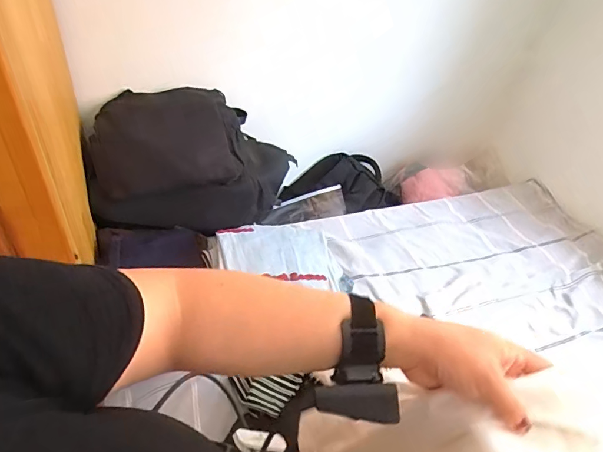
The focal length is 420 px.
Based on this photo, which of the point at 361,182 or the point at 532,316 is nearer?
the point at 532,316

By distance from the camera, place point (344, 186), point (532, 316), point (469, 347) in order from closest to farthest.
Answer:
1. point (469, 347)
2. point (532, 316)
3. point (344, 186)

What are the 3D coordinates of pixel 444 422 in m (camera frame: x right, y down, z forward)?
(0.121, 0.166, 0.367)

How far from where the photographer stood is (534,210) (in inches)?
58.95

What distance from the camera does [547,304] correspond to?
3.864ft

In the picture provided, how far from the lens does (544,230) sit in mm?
1396

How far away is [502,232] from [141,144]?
111.7 cm

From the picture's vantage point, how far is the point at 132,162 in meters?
1.05

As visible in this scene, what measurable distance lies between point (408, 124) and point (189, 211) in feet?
3.87

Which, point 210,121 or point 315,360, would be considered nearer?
point 315,360

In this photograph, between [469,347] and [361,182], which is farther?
[361,182]

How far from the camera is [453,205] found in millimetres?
1417

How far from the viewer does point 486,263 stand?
1.25 m

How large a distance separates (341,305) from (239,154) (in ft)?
2.60

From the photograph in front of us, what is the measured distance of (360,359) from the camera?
0.35 meters

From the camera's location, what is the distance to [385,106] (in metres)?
1.77

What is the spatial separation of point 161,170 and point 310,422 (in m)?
0.70

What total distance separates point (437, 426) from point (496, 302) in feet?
2.91

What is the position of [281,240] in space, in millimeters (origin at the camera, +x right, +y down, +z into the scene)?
(-49, 35, 1014)

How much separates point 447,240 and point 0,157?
1.13 metres

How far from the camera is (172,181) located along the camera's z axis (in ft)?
3.46

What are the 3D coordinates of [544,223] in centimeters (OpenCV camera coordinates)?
(81.1, -1.0, 143.5)

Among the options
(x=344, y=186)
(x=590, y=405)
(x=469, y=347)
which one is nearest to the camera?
(x=469, y=347)
